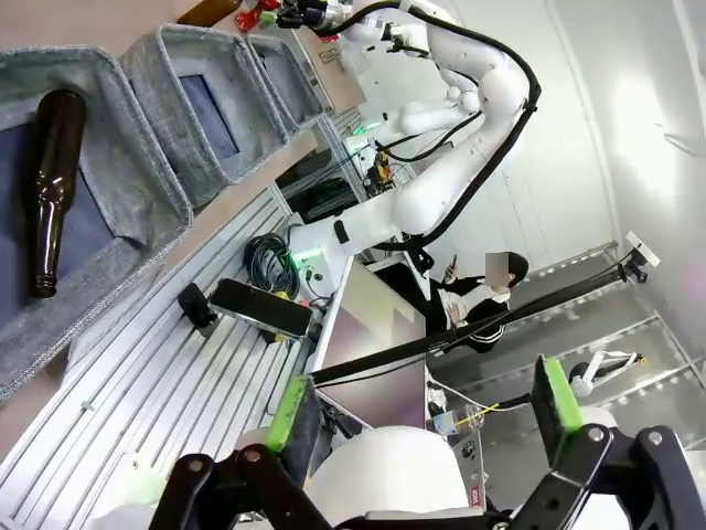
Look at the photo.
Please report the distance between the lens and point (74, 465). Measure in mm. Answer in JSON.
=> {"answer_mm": 340}
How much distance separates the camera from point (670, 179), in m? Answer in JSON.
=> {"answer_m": 1.958}
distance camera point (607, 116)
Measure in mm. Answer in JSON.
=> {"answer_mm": 2568}
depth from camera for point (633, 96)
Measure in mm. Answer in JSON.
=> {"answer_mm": 2014}
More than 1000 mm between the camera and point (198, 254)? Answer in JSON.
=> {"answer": false}
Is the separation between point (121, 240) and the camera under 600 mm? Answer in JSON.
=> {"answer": true}
